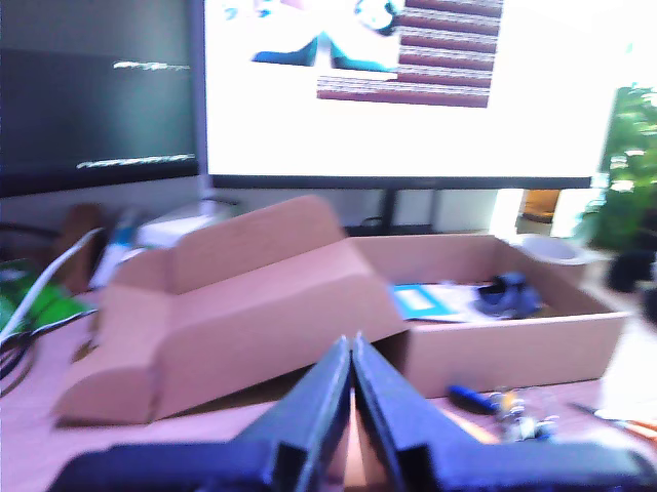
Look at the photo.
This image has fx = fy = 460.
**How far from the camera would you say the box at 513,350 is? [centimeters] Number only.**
38.9

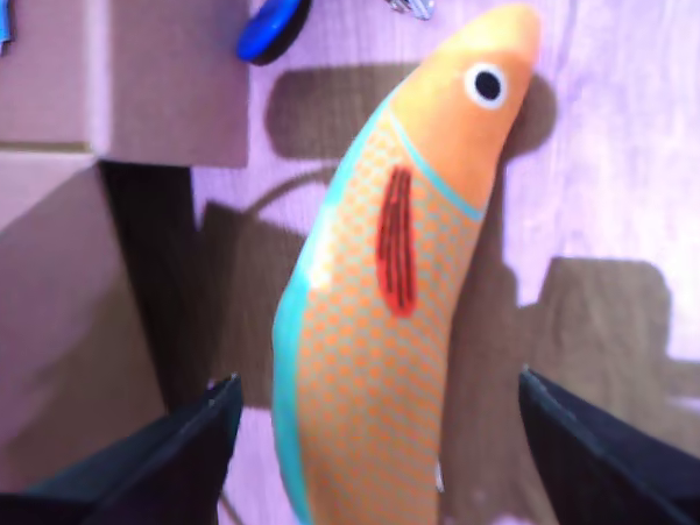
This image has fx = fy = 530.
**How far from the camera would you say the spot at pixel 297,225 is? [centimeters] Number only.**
19.9

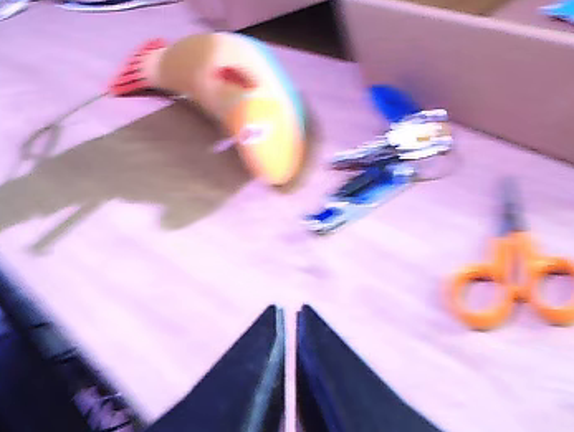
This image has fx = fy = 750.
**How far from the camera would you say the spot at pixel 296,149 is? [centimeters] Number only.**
41.4

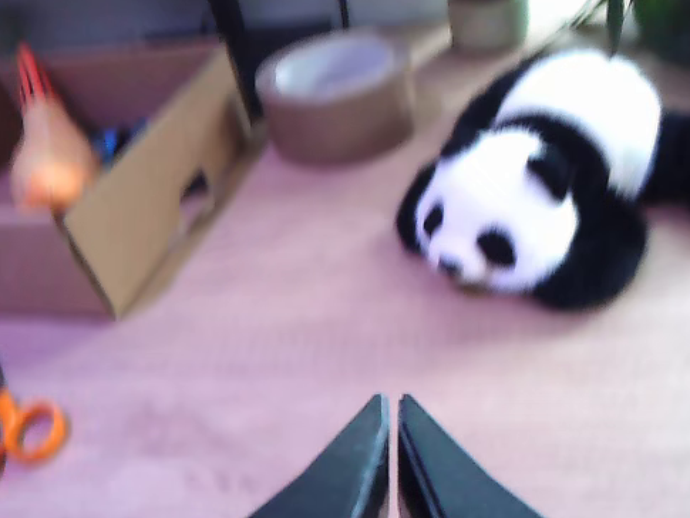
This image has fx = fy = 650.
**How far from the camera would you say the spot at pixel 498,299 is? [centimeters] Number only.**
30.4

